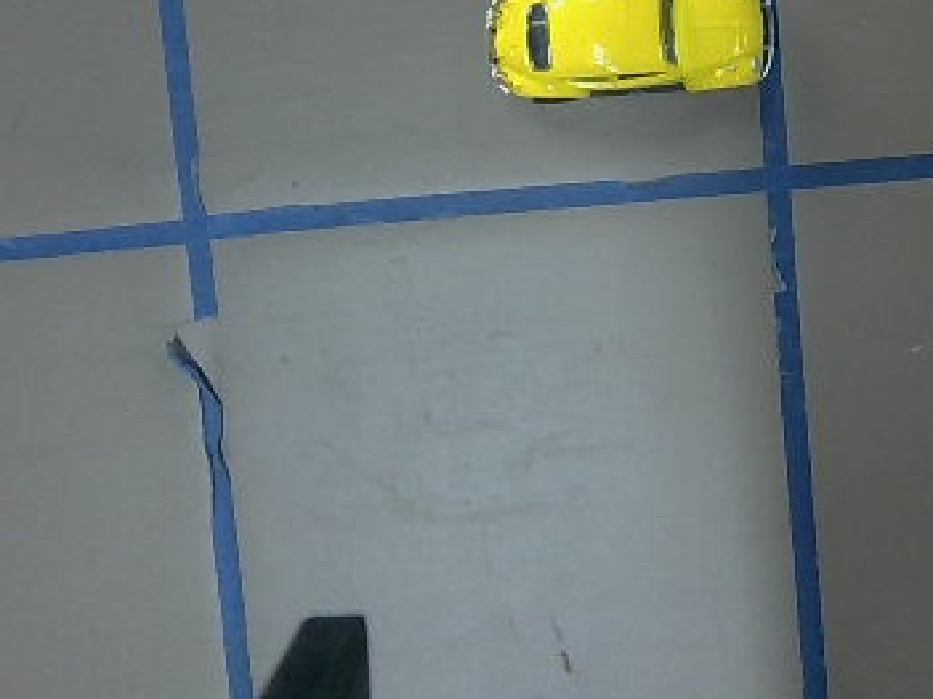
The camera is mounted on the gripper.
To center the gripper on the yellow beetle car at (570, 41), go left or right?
Left, no doubt.
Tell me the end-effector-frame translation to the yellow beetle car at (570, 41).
It's 3.9 cm left, 8.6 cm up and 30.8 cm forward in the gripper's frame.
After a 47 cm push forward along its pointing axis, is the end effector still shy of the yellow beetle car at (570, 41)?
No.
